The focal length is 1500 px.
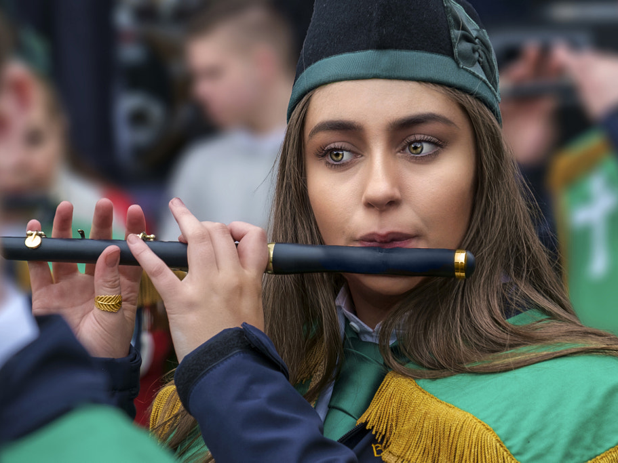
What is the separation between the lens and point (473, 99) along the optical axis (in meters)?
3.69

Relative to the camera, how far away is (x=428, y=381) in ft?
11.4

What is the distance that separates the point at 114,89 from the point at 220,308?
664 centimetres

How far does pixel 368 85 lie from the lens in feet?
11.9

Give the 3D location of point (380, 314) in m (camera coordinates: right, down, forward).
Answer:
(0.19, 0.22, 3.97)

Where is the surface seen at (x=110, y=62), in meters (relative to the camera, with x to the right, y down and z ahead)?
(-1.25, -1.07, 9.47)

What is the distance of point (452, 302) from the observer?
368 cm

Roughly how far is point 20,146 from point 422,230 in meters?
2.40

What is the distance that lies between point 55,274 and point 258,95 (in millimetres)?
5411

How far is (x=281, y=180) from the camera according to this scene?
170 inches

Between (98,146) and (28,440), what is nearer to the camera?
(28,440)

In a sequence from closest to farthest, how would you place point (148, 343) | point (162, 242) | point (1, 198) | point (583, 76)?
point (1, 198) → point (162, 242) → point (148, 343) → point (583, 76)

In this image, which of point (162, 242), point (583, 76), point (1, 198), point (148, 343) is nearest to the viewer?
point (1, 198)

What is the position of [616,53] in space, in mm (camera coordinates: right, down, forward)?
(1911, -1110, 9343)

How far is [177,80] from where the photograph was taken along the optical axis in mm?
9705

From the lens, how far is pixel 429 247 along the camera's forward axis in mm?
3532

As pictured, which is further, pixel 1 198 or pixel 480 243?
pixel 480 243

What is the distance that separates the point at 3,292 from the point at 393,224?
8.30 ft

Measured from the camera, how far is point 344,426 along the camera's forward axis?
3.59 m

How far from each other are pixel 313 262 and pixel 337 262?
0.06m

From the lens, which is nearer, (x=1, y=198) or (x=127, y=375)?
(x=1, y=198)

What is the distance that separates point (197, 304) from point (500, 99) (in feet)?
4.16

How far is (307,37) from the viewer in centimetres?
414
